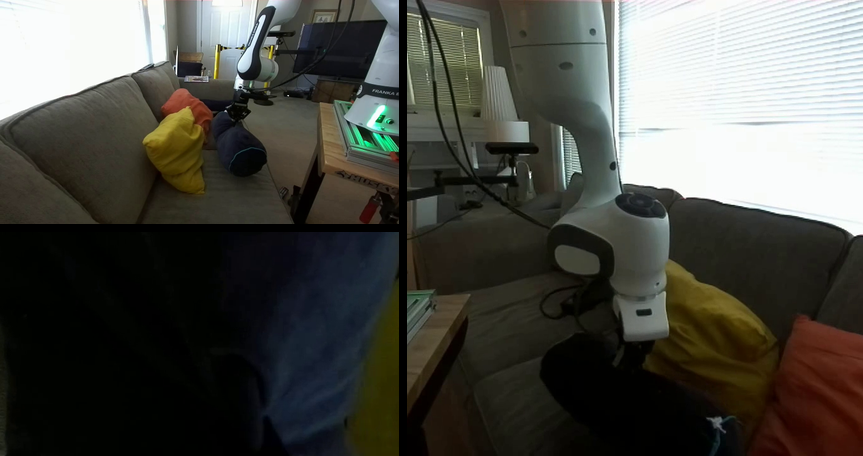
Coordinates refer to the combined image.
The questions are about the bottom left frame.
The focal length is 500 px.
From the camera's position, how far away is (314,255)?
177mm

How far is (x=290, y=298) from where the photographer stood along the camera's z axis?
0.172 meters

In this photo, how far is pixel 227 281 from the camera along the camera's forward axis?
17.0 centimetres

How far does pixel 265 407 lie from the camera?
160mm

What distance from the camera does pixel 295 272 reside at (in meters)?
0.174

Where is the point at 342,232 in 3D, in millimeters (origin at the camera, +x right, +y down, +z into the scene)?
(49, -38, 182)

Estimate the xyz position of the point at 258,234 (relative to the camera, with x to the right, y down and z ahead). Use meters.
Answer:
(0.020, -0.037, 0.174)

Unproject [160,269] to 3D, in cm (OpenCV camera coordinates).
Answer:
(-1.4, -2.6, 17.9)

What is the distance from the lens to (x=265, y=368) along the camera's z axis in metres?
0.160

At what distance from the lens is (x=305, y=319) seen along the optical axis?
0.175m

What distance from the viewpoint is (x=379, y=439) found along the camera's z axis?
36.9 centimetres

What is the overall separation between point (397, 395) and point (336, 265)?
214 millimetres

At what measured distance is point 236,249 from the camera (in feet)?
0.567
